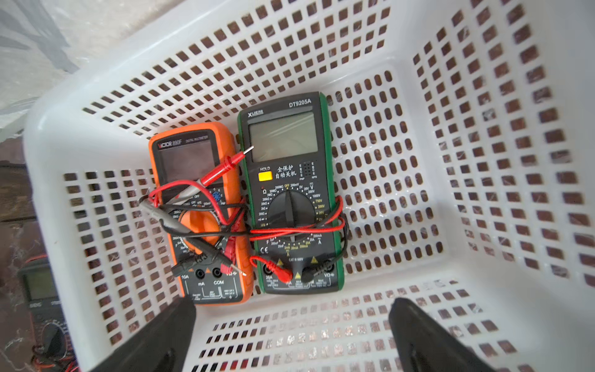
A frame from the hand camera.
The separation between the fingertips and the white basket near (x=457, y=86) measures 17.5 centimeters.
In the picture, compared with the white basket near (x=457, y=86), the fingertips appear lower.
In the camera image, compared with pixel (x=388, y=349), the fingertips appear higher.
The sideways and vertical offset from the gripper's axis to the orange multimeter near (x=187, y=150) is 9.9 centimeters left and 2.9 centimeters up.
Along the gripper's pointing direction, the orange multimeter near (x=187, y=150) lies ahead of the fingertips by 12.7 centimeters.
